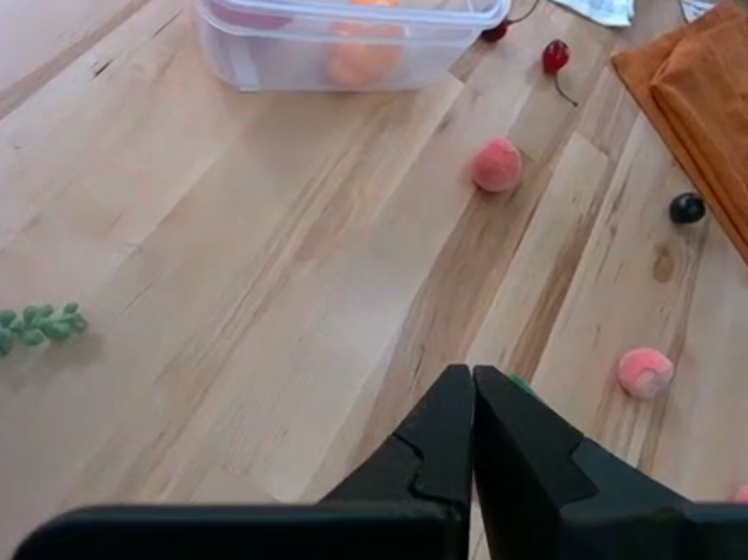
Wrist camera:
fingertips to the orange toy fruit at column 360, row 62, full move in tool frame pls
I need it in cm. Leave out the unit. Count right and down and forward as positive. (-5, -7, 25)
